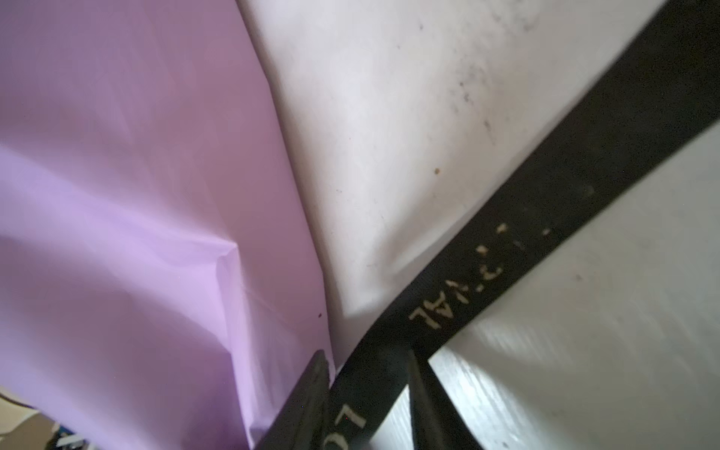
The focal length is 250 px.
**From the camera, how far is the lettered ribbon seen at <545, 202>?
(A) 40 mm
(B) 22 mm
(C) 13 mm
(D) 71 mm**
(D) 71 mm

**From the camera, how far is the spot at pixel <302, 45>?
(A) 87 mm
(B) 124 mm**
(B) 124 mm

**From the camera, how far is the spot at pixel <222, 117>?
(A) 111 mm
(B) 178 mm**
(A) 111 mm

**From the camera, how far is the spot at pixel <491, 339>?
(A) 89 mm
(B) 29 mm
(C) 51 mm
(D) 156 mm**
(A) 89 mm

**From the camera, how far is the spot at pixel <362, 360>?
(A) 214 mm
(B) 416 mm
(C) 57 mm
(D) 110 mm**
(D) 110 mm

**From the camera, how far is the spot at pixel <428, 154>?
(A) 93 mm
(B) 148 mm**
(A) 93 mm

